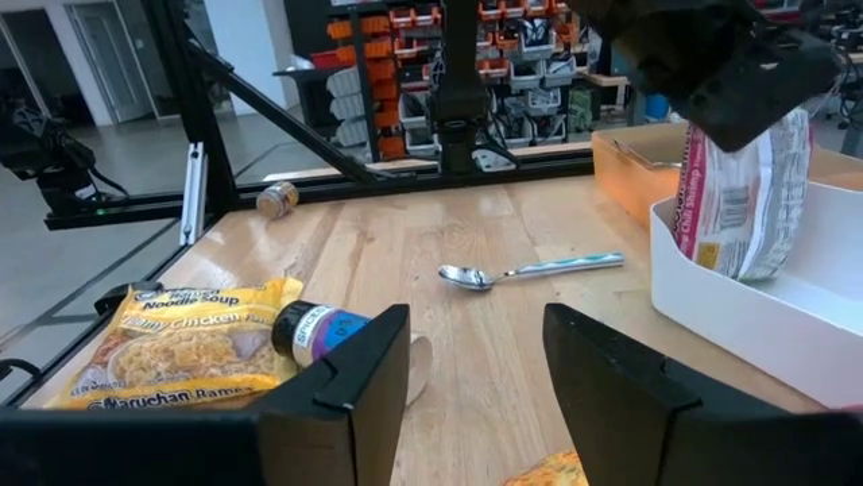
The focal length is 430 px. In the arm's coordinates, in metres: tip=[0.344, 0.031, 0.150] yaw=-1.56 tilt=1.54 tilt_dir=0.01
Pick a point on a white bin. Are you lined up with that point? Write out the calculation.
White bin: pixel (755, 311)
Where the gripper would land if lowered vertically: below the image
Offset right in the image ≈ 0.177 m
Offset up in the image ≈ 0.135 m
Image right, in the arm's axes = (cos(yaw), sin(yaw)) = (cos(-1.56), sin(-1.56)) = (0.011, -1.000)
Image up, in the arm's axes = (-sin(yaw), cos(yaw)) = (1.000, 0.011)
Move = offset right × image right + offset up × image up = 0.177 × (0.011, -1.000) + 0.135 × (1.000, 0.011) = (0.137, -0.176) m
New position = tip + move = (0.344, 0.031) + (0.137, -0.176) = (0.481, -0.145) m
Length of the move = √(0.137² + (-0.176)²) = 0.223 m
Lined up (within 0.02 m)? 0.223 ≥ 0.02, so no
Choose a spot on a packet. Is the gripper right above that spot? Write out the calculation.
Packet: pixel (742, 191)
Where the gripper would land if lowered vertically: below the image
Offset right in the image ≈ 0.203 m
Offset up in the image ≈ 0.200 m
Image right, in the arm's axes = (cos(yaw), sin(yaw)) = (cos(-1.56), sin(-1.56)) = (0.011, -1.000)
Image up, in the arm's axes = (-sin(yaw), cos(yaw)) = (1.000, 0.011)
Move = offset right × image right + offset up × image up = 0.203 × (0.011, -1.000) + 0.200 × (1.000, 0.011) = (0.202, -0.201) m
New position = tip + move = (0.344, 0.031) + (0.202, -0.201) = (0.546, -0.170) m
Length of the move = √(0.202² + (-0.201)²) = 0.285 m
Lined up (within 0.02 m)? 0.285 ≥ 0.02, so no
